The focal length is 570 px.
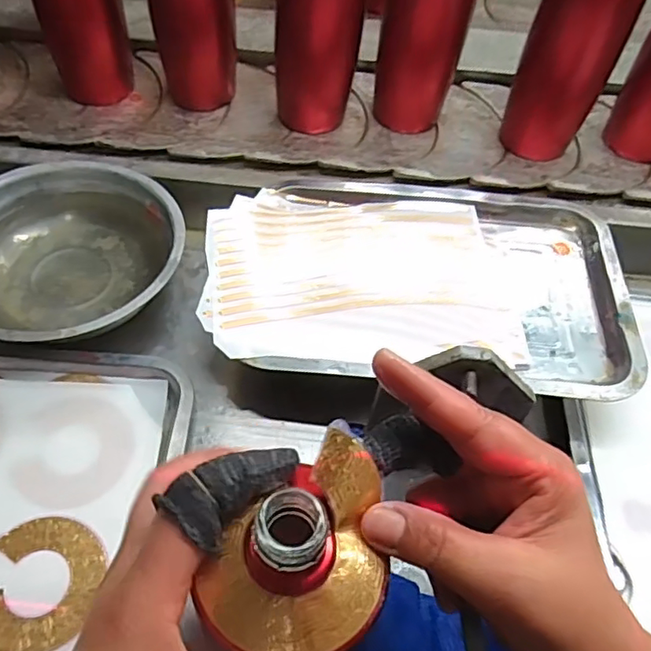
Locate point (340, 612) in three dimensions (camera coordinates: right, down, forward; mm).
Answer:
(5, 104, 202)

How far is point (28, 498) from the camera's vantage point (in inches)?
15.14

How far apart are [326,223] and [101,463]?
26.5cm

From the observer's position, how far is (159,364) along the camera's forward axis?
440 mm

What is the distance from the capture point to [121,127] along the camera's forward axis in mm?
607

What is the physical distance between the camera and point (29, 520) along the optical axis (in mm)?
373

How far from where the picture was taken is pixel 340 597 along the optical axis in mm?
203

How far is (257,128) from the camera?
24.39 inches

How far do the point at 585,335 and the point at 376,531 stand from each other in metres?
0.302

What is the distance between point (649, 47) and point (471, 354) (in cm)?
45.0

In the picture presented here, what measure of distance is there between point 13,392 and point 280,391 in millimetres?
207

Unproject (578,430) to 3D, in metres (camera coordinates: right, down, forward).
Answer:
(0.191, 0.080, 0.436)

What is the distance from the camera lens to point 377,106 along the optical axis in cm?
63.8

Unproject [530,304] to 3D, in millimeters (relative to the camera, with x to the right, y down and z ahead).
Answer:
(165, -16, 468)

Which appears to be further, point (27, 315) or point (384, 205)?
point (384, 205)

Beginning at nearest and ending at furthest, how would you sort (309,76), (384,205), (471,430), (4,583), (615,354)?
1. (471,430)
2. (4,583)
3. (615,354)
4. (384,205)
5. (309,76)

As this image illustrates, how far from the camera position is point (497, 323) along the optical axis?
1.491 ft

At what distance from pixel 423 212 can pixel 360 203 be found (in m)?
0.056

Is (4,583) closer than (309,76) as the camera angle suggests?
Yes

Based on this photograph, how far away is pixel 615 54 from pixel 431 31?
0.169 m

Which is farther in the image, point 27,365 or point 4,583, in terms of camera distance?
point 27,365

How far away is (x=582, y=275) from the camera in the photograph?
0.486m

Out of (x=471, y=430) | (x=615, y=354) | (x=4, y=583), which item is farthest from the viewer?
(x=615, y=354)
